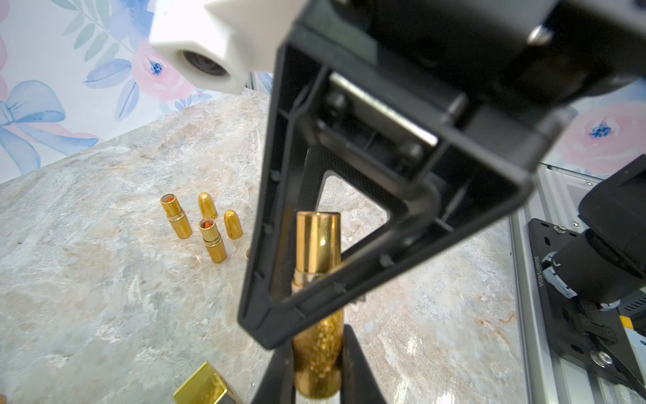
<question>Distance of the gold lipstick seen at (176, 215) from the lens? Roughly is fine. Reply in plain English.</question>
<answer>Its depth is about 0.27m.</answer>
<question>Please say if the gold lipstick seen at (176, 215) is on the left or right of the tool. Reply in plain English.</question>
<answer>Left, that's it.</answer>
